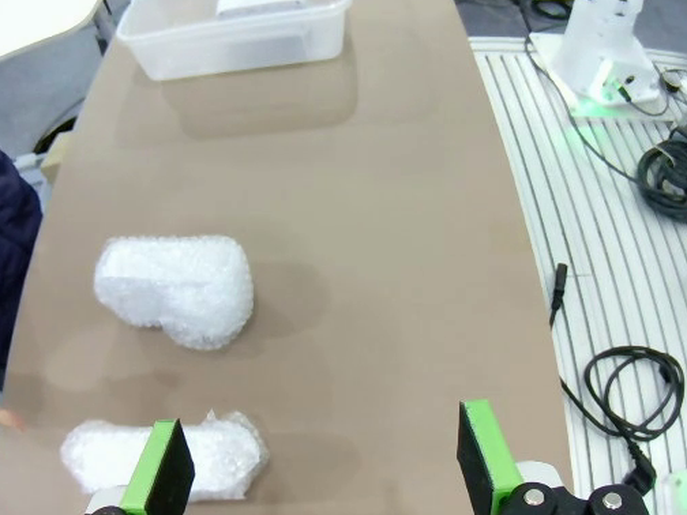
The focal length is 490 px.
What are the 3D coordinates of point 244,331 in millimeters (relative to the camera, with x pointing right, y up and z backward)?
(-98, -73, -481)

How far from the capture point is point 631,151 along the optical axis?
742 mm

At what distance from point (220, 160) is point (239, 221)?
3.93 inches

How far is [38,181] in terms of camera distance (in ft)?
5.676

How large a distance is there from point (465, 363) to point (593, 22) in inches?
24.10

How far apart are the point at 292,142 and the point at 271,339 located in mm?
257

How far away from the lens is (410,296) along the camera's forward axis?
19.33 inches

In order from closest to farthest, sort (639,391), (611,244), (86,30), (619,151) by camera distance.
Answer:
(639,391), (611,244), (619,151), (86,30)

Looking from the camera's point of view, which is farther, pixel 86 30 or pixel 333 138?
pixel 86 30

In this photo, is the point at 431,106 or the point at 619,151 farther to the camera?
the point at 619,151

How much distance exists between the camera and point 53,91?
6.978 feet

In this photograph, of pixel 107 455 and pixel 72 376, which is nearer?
pixel 107 455

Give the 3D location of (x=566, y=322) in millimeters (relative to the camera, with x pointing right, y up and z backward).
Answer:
(294, -82, -604)

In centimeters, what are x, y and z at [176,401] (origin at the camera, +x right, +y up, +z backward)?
(-16.1, -13.9, -44.7)

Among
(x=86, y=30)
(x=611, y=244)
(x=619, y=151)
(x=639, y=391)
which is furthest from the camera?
(x=86, y=30)

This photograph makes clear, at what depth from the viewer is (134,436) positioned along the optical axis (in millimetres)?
356

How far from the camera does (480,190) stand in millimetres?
551

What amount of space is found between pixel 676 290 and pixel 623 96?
0.346 metres

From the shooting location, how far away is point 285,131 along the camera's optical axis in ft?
2.004

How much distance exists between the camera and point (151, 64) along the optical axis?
2.098 ft

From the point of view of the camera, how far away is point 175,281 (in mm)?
422

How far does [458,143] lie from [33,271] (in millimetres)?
550

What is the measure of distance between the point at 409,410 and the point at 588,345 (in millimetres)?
301
